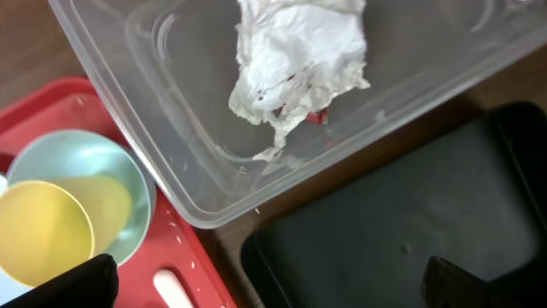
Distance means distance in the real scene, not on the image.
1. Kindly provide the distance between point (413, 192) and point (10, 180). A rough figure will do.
They're about 14 inches apart.
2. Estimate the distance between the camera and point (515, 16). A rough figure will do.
The depth is 11 inches.
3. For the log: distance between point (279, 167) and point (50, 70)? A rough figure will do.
About 9 inches.
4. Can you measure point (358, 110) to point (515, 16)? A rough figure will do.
Just about 6 inches.
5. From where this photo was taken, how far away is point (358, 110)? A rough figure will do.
It's 11 inches away.
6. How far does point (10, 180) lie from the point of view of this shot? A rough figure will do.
The camera is 10 inches from point (10, 180).
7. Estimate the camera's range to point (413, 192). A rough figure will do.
12 inches, roughly.
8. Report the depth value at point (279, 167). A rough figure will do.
About 11 inches from the camera.
